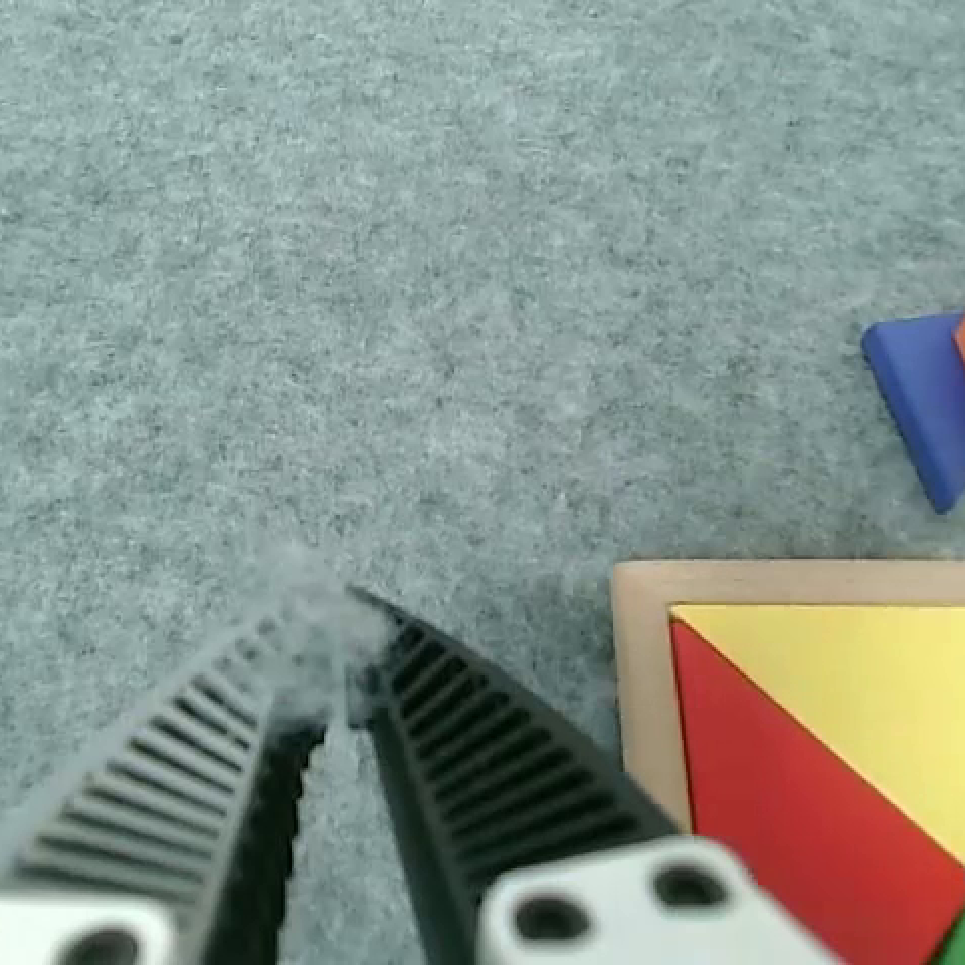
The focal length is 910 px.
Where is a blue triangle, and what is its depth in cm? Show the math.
Pixel: (911, 352)
Edges: (909, 319), (954, 503)
Apparent span = √((954 - 909)² + (503 - 319)²) = 189 px
Real span ≈ 4.3 cm
Depth = focal length · real span / apparent span = 910 · 4.3 / 189 = 20.7 cm
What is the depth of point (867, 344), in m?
0.209
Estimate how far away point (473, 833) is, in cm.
8.6
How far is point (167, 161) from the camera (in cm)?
22.6
